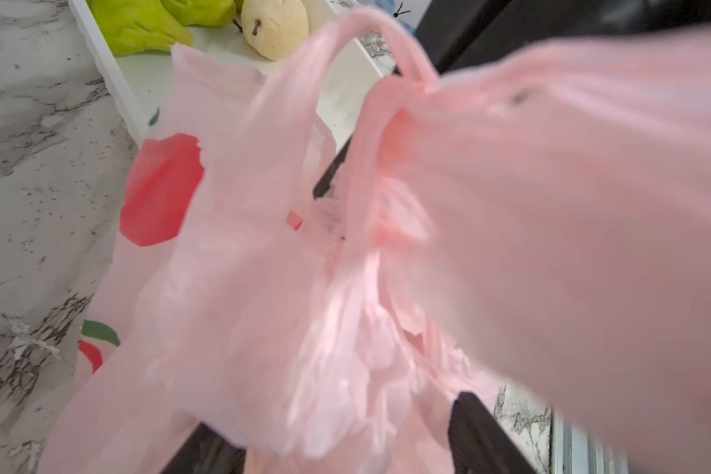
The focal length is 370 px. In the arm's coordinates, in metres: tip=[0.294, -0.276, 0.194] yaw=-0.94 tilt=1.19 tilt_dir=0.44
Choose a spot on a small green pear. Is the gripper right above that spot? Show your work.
Small green pear: at (136, 24)
Going straight down, the gripper lands at: (213, 470)
Gap right in the image ≈ -0.135 m
Gap up in the image ≈ 0.280 m
Image right, in the arm's axes = (cos(yaw), sin(yaw)) = (cos(-0.94), sin(-0.94)) = (0.590, -0.808)
Image up, in the arm's axes = (-sin(yaw), cos(yaw)) = (0.808, 0.590)
Move = gap right · image right + gap up · image up = -0.135 · (0.590, -0.808) + 0.280 · (0.808, 0.590) = (0.147, 0.274) m
Goal = tip + move = (0.294, -0.276) + (0.147, 0.274) = (0.441, -0.002) m
Length of the move = √(0.147² + 0.274²) = 0.311 m
Lined up (within 0.02 m)? 0.311 ≥ 0.02, so no
